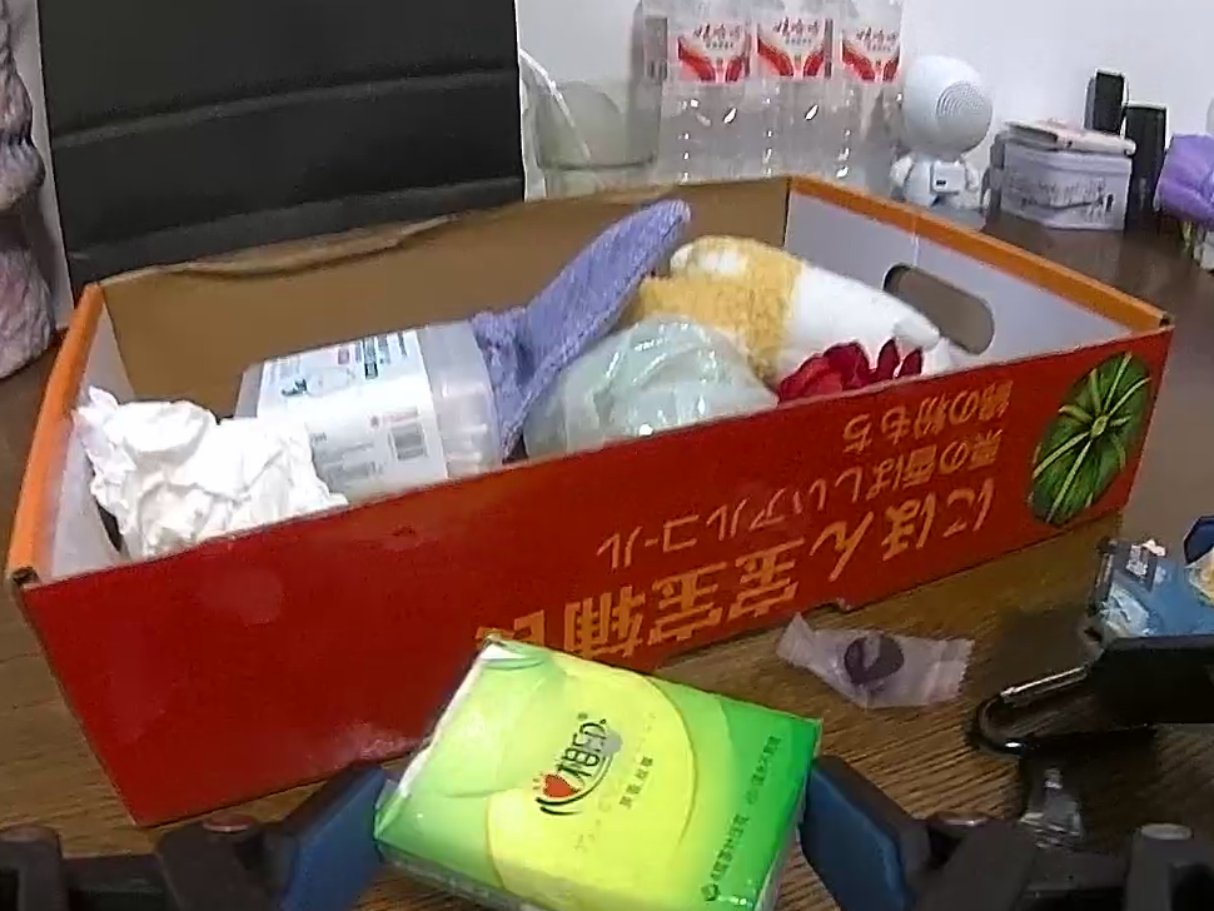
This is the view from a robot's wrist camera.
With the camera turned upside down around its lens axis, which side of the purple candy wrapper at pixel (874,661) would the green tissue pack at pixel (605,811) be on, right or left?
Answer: right
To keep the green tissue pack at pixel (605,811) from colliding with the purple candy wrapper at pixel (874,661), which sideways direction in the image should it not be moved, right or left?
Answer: right
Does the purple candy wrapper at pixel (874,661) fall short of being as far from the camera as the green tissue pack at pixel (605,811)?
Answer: no
